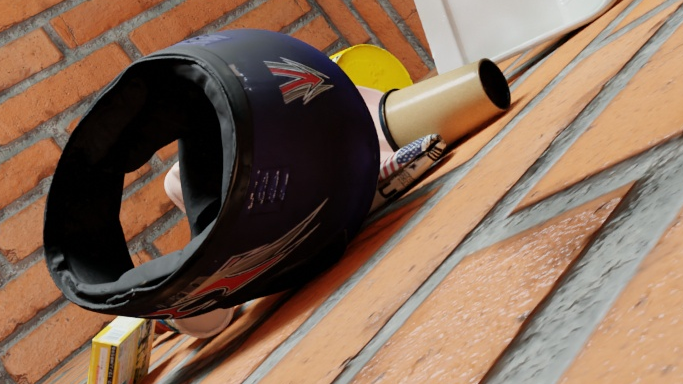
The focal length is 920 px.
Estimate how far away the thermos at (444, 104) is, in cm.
100.7
